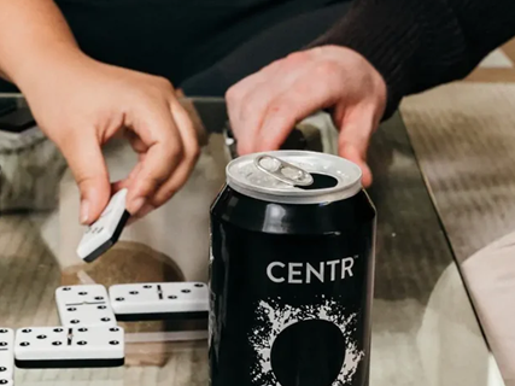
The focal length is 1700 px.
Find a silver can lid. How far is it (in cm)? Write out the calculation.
Location: (294, 176)
Edge pixels: (226, 174), (361, 180)
Size in the image = √((361 − 226)² + (180 − 174)²) = 135 px
Physical size ≈ 5.4 cm
Depth = focal length × physical size ÷ size in the image = 1700 × 5.4 ÷ 135 = 68.0 cm
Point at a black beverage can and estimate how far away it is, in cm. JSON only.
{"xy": [290, 313], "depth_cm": 67.3}
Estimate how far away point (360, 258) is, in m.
0.68
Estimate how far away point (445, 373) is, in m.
0.82
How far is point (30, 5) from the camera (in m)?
1.12
